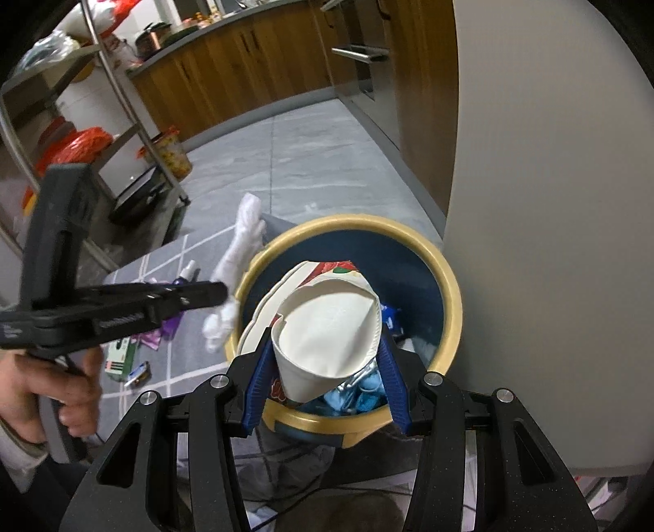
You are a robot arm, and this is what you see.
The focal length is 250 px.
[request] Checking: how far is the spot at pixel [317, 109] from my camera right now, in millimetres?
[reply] around 1323 millimetres
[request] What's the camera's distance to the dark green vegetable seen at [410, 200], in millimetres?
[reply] I can't tell, because I don't see any dark green vegetable.
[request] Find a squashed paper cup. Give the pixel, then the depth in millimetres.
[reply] [327, 332], 104 millimetres
